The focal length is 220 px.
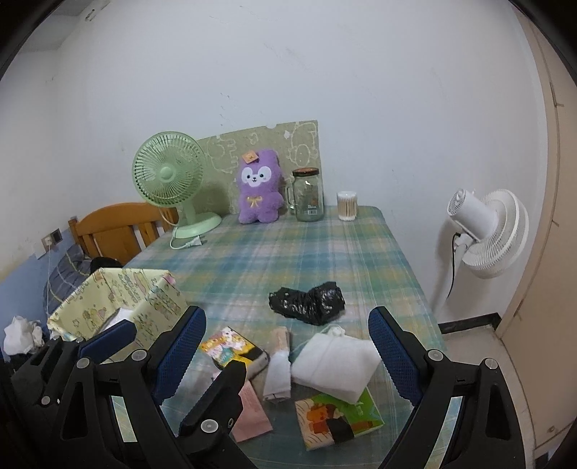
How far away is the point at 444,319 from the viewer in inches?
34.02

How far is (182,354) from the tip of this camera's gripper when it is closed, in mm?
68

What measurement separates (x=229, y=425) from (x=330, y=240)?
1.477 feet

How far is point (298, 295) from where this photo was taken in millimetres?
299

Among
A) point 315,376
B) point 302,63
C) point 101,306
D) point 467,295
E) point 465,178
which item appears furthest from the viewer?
point 467,295

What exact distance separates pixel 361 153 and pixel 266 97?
33.2 centimetres

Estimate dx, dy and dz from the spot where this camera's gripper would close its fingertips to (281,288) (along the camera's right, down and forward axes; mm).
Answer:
(-8, 21, 186)

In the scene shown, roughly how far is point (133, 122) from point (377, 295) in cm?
98.4

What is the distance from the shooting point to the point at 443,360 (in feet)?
0.20

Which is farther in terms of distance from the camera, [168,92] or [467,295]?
[467,295]

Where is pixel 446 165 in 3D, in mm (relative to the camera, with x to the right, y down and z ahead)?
(524, -272, 551)

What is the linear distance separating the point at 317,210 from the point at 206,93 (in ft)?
1.73

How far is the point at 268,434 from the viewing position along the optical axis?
157mm

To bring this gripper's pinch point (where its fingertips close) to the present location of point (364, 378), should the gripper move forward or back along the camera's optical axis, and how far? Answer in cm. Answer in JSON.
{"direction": "forward", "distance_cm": 3.9}

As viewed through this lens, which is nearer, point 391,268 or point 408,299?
point 408,299

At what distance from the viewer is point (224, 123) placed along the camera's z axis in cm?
60.7

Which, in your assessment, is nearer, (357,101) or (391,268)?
(391,268)

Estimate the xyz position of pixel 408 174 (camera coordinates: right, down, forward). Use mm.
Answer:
(382, -233, 597)

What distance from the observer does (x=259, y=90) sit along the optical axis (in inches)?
21.35

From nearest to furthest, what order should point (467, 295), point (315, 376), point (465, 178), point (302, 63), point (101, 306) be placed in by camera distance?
1. point (315, 376)
2. point (101, 306)
3. point (302, 63)
4. point (465, 178)
5. point (467, 295)

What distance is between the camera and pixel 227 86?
54.2cm

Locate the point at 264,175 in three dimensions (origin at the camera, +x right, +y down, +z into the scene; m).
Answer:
(-0.062, -0.204, 0.602)

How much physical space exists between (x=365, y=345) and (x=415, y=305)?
138mm

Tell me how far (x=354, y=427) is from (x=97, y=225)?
131.3cm

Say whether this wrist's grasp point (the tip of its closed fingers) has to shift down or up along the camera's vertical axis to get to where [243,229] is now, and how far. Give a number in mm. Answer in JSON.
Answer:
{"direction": "up", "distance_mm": 89}

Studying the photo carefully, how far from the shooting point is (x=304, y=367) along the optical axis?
0.20 m

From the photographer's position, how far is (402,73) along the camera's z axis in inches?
17.40
